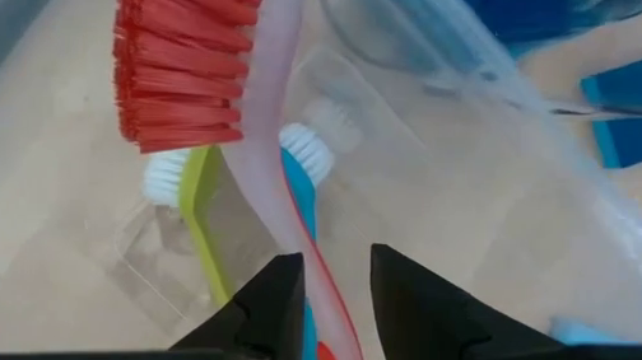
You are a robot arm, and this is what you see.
the red brush near 191,56 depth value (m)	0.10
estimated 3D distance, pixel 87,258 to the yellow brush near 200,214 (m)	0.07
the yellow brush near 200,214 z distance from camera (m)	0.22
pixel 587,47/the blue brush near 305,176 farther from lens	pixel 587,47
far object pixel 31,260 vs pixel 539,18	pixel 31,260
measured distance pixel 15,177 to the blue brush near 305,176 (m)	0.16
estimated depth of pixel 87,258 (m)	0.22
Euclidean distance the red brush near 191,56 to pixel 539,18 (m)	0.13
